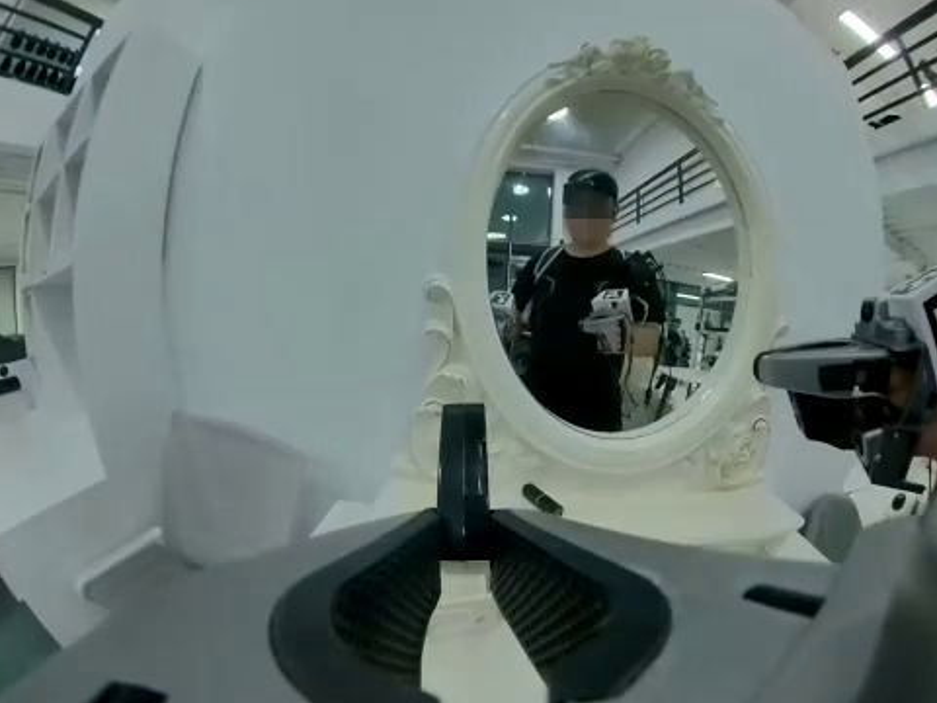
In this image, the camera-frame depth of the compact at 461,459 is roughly twelve centimetres.
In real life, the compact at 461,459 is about six centimetres long.
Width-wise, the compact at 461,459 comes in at two centimetres.
